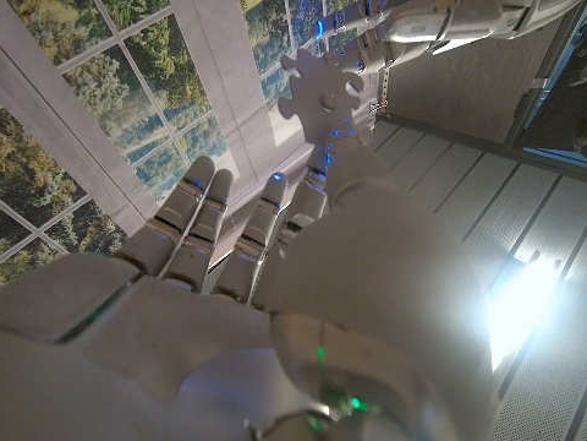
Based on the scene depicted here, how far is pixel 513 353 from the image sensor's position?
125.9 centimetres

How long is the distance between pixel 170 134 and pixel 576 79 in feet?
6.717

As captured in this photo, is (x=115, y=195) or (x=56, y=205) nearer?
(x=56, y=205)

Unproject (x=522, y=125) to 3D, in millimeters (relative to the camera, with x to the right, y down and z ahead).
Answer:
(1351, -518, 1812)

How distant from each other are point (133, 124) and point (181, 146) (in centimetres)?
11.4

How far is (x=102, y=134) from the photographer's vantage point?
50.9 centimetres

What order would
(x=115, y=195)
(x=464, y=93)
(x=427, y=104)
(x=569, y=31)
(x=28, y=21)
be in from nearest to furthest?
(x=28, y=21) → (x=115, y=195) → (x=569, y=31) → (x=464, y=93) → (x=427, y=104)

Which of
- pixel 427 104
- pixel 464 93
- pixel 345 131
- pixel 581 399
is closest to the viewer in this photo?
pixel 345 131

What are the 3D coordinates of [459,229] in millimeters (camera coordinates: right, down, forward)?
(943, 52, 1693)

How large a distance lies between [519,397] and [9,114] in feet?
5.733

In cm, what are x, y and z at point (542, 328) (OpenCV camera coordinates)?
(106.8, 43.7, 129.9)

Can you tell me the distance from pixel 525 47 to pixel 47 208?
2164 mm

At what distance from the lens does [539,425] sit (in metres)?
1.106

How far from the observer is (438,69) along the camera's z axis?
75.37 inches

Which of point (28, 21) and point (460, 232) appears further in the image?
point (460, 232)

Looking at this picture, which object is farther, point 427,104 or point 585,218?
point 427,104

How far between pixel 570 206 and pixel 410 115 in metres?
1.082

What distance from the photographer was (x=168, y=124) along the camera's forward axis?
592mm

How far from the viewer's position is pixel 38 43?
39.8 centimetres

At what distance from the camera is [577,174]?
1.750 meters

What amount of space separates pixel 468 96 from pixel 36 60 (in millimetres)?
2179

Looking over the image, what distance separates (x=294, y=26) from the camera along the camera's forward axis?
28.27 inches

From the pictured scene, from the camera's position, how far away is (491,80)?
1.773m
